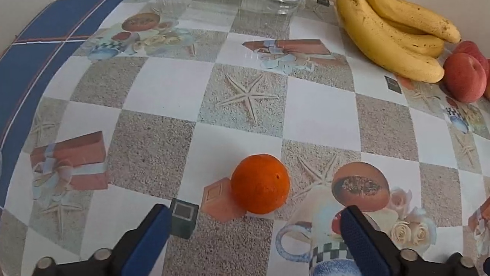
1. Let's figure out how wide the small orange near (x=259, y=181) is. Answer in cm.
Best guess: 3.5 centimetres.
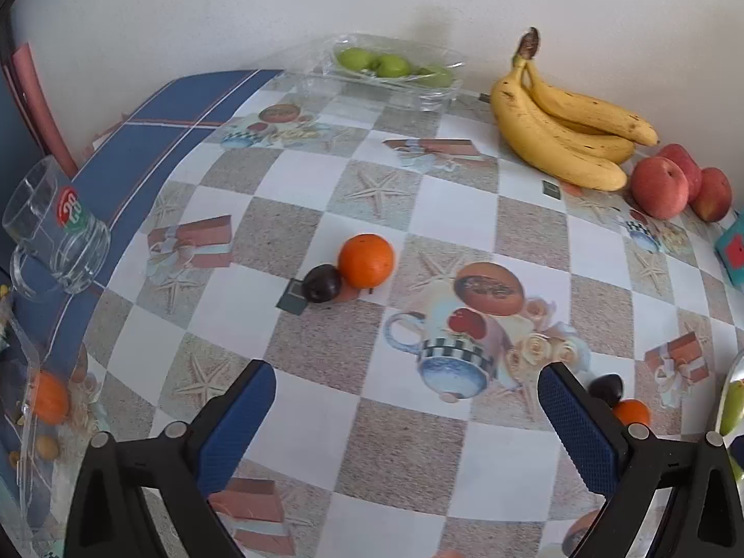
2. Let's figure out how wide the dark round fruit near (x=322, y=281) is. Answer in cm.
Best guess: 2.6 centimetres.
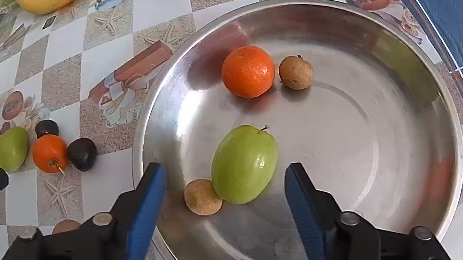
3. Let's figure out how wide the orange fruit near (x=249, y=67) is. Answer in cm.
Best guess: 3.8 centimetres.
